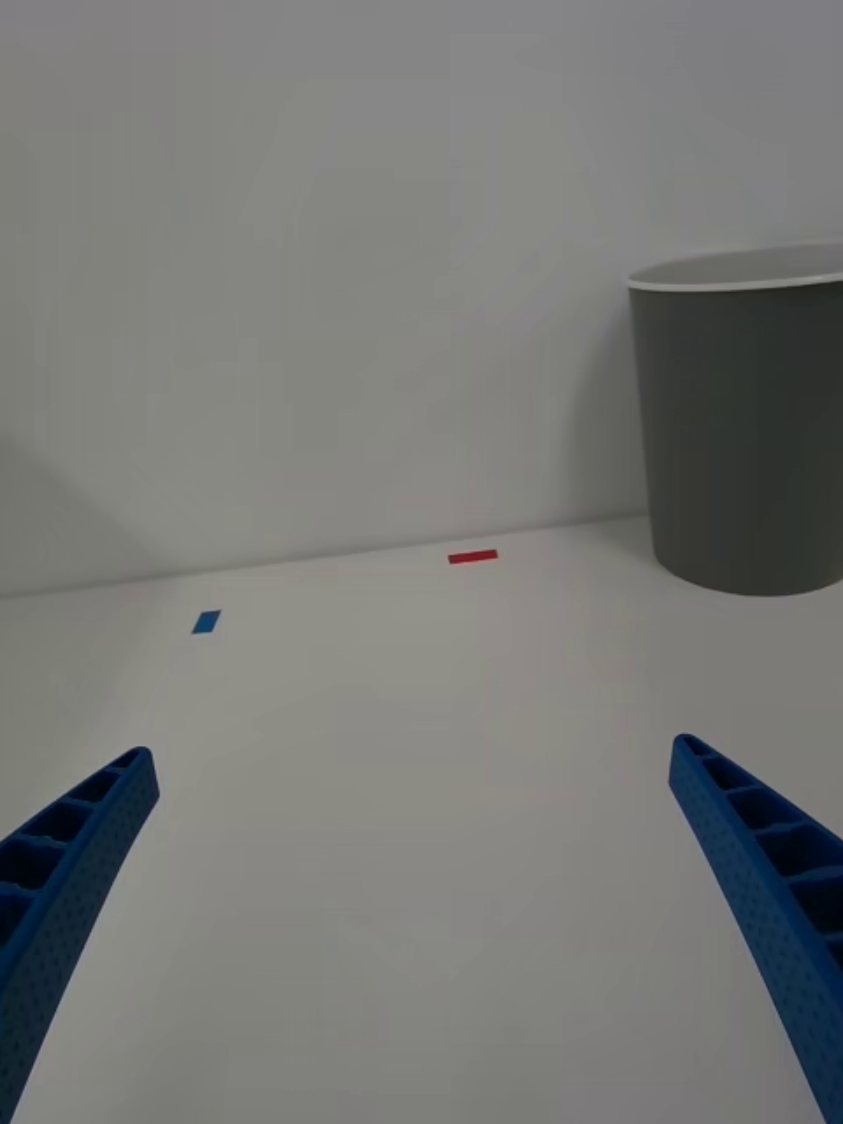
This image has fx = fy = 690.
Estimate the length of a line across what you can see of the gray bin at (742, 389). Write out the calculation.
Actual span ≈ 27.9 cm
Edges: (735, 253), (735, 592)
Span in the image = 592 − 253 = 339 px
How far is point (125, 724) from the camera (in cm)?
48.6
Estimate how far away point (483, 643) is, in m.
0.52
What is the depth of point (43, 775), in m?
0.45
